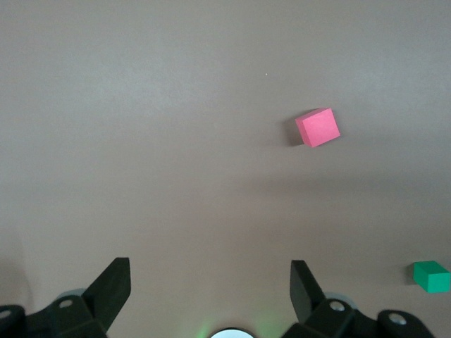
fingertip line-up move for the pink cube at (317, 126): 0.19 m to the right; 0.12 m up
fingertips to the pink cube at (317, 126) along approach axis: 0.38 m
